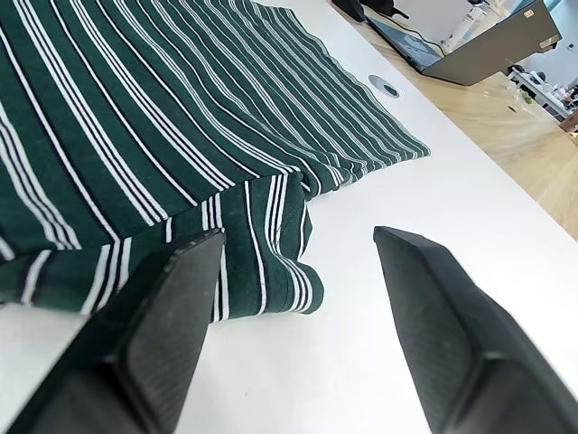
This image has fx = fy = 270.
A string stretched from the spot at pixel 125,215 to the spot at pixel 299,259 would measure 10 cm.
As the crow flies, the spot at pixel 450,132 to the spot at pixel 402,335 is 45 cm.
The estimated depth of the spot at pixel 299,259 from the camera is 17 cm.
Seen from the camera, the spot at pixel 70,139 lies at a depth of 15 cm.
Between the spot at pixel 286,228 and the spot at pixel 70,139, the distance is 12 cm.
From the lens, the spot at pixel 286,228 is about 16 cm away.
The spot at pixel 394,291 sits 9 cm from the camera.
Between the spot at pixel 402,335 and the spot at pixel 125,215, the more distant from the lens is the spot at pixel 125,215.
